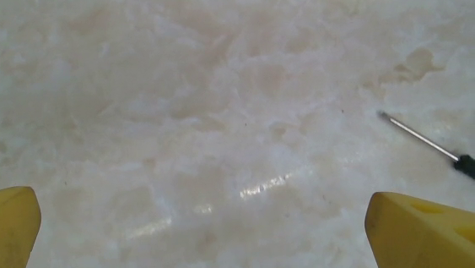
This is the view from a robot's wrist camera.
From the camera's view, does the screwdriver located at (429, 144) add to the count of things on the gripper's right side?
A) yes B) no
A
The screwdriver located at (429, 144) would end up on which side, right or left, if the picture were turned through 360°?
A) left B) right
B
